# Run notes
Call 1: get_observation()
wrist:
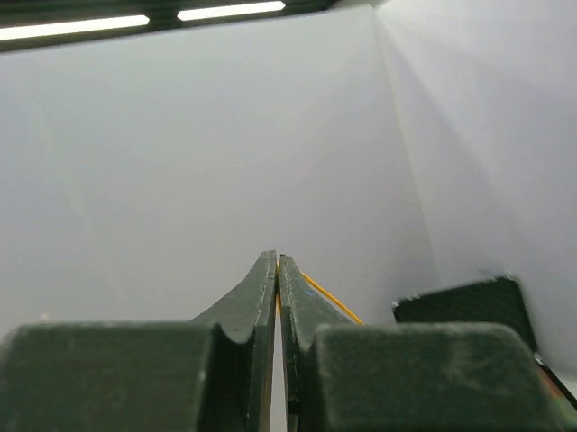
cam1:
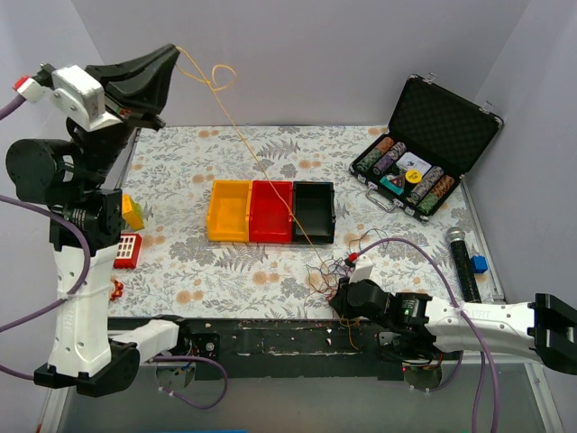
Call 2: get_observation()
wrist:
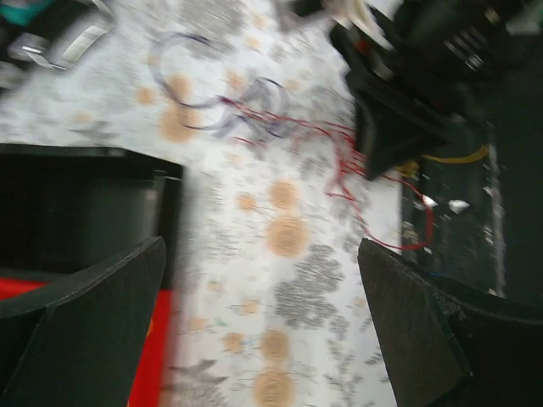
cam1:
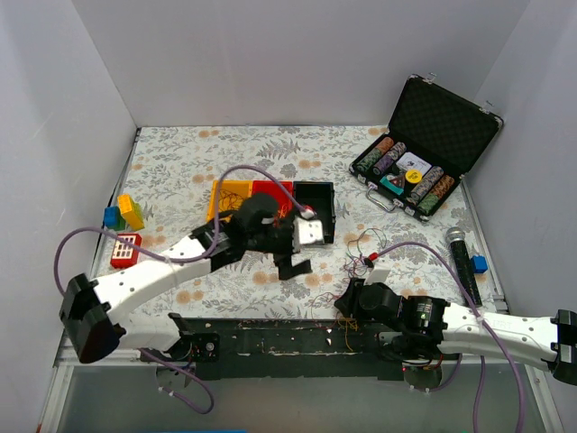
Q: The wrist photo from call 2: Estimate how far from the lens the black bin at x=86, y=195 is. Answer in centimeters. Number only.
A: 36.6
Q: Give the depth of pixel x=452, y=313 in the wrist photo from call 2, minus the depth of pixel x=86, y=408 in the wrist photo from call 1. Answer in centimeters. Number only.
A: 4.7
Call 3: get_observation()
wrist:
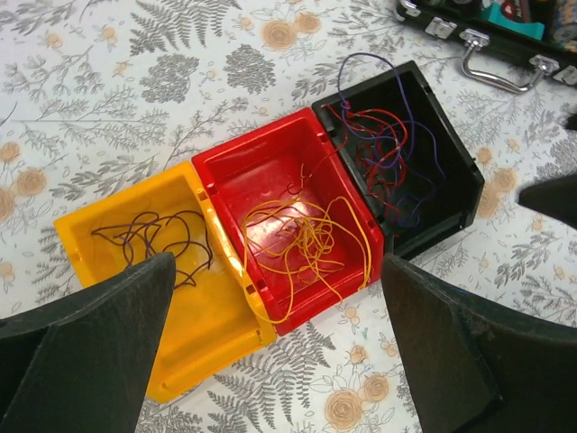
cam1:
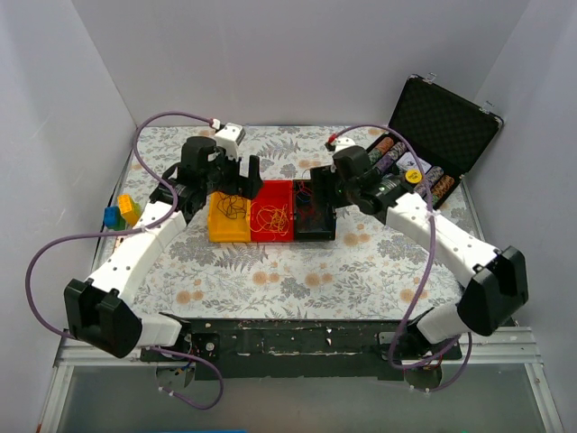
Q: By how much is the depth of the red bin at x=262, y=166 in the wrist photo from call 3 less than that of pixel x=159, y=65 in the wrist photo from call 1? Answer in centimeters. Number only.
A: 25.9
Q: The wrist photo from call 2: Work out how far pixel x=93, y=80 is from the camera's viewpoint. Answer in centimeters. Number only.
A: 39.0
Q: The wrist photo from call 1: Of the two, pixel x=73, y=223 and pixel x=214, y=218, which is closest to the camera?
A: pixel x=73, y=223
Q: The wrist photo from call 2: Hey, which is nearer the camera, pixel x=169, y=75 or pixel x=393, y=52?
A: pixel x=393, y=52
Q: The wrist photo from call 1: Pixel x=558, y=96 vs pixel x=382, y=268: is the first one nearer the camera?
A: Yes.
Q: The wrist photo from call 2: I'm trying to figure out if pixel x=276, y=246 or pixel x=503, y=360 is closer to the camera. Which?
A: pixel x=503, y=360
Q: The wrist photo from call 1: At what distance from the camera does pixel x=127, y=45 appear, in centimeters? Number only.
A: 61.5
